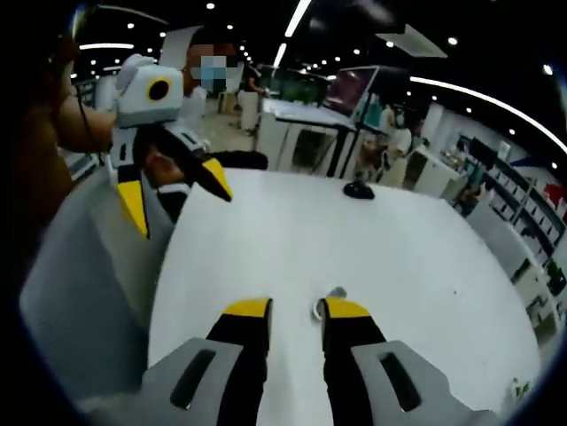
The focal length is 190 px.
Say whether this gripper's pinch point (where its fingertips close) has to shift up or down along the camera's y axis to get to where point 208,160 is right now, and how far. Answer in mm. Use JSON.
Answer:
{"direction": "up", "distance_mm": 122}

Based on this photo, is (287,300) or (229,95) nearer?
(287,300)

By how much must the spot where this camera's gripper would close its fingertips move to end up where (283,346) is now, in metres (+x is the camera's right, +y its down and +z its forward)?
(-0.012, 0.099, 0.069)

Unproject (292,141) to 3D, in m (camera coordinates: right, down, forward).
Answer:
(0.029, -0.911, 2.147)

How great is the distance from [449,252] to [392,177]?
1.66 metres

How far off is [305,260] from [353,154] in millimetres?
2146

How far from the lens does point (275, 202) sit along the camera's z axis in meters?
0.44

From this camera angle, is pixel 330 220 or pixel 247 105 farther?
pixel 247 105

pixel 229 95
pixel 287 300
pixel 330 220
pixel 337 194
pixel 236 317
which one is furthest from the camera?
pixel 229 95

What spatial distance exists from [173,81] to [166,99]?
0.078ft

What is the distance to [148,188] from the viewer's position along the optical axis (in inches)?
9.96

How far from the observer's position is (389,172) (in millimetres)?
1848

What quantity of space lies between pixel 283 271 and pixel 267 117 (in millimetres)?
2254

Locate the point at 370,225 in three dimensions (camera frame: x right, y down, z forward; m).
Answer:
(0.202, 0.022, 0.443)

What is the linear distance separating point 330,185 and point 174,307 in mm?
520

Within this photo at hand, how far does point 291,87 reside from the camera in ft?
12.99

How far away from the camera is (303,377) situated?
162mm

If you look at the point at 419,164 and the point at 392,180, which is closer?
the point at 392,180

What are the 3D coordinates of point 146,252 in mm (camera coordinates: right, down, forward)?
(-238, 59, 241)

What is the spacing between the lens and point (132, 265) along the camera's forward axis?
0.20 m

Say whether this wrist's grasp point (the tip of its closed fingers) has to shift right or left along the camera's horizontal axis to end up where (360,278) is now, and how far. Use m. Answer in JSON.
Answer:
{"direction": "right", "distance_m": 0.119}

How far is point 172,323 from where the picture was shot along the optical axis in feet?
0.59

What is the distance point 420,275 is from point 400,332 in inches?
6.46

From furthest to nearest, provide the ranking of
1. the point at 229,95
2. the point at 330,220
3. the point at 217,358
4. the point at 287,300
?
the point at 229,95 → the point at 330,220 → the point at 287,300 → the point at 217,358

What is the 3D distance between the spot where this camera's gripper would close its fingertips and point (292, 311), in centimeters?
13.2

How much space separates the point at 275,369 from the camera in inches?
6.59

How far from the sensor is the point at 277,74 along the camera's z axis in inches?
150.49
